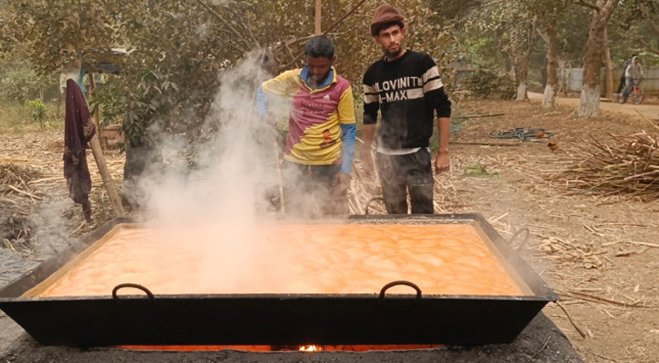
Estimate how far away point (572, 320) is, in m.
3.766
